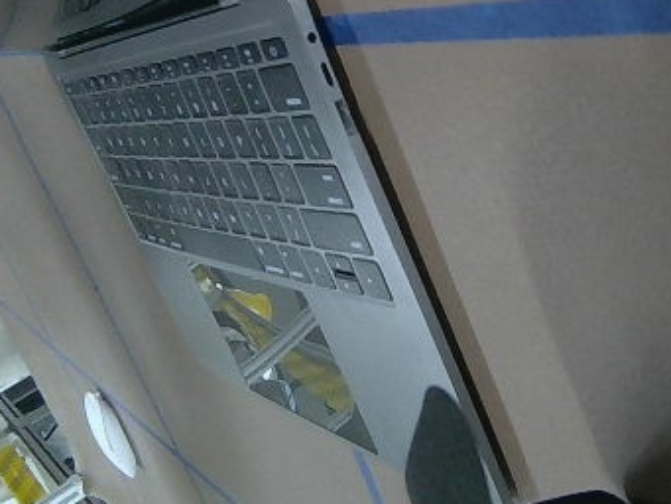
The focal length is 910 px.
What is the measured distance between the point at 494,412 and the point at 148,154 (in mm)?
235

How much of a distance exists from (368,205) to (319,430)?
0.209m

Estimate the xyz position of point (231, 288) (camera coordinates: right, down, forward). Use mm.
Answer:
(-52, 18, 464)

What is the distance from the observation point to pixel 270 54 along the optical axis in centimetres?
30.3

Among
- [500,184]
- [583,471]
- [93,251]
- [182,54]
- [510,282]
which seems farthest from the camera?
[93,251]

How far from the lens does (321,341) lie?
399 mm

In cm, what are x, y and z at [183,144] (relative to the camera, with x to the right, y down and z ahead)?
(-6.8, -4.9, 41.4)

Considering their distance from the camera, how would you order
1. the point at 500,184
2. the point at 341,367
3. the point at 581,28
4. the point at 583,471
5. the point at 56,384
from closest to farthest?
the point at 581,28 → the point at 500,184 → the point at 583,471 → the point at 341,367 → the point at 56,384

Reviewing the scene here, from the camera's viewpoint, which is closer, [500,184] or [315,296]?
[500,184]

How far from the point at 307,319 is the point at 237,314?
0.292ft

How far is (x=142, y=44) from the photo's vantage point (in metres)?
0.395

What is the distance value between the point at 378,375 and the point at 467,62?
6.59 inches

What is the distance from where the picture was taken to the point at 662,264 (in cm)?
21.4

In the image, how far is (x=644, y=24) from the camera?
0.182m

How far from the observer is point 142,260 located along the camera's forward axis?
0.602 meters

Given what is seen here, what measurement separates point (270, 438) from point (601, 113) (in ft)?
1.317

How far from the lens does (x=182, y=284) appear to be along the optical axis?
1.759ft

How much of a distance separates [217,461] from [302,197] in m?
0.425

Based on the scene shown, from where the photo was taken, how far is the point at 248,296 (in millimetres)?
447

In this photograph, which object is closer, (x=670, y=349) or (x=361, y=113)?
(x=670, y=349)

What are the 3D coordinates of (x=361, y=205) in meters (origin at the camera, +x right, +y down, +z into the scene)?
(0.009, -0.016, 0.306)

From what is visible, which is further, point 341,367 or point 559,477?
point 341,367

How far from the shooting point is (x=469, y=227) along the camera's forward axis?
0.275 m
